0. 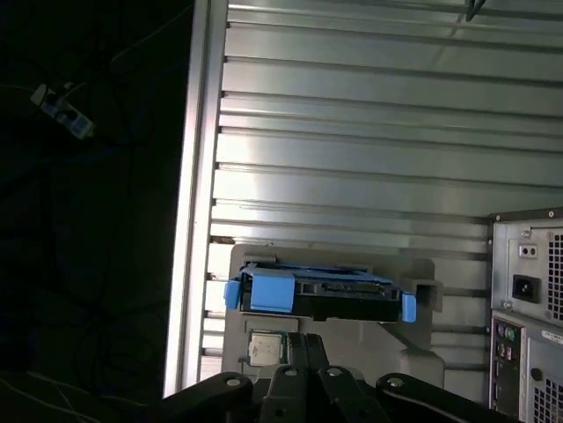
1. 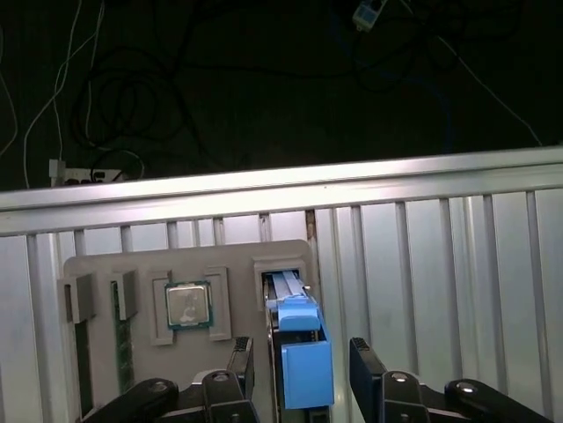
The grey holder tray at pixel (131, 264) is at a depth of 288 mm.
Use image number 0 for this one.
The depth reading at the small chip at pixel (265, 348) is 349 mm.
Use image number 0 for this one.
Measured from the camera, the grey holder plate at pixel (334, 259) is 373 mm away.
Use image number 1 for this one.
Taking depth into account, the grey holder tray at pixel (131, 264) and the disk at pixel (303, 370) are 199 mm apart.
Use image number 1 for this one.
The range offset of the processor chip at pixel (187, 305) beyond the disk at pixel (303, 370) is 137 mm.
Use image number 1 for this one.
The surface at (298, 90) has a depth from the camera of 1125 mm.
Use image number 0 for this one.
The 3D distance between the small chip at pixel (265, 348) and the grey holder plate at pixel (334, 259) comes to 116 mm.
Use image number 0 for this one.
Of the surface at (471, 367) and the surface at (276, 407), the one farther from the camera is the surface at (471, 367).
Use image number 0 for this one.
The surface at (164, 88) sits 1216 mm from the camera.
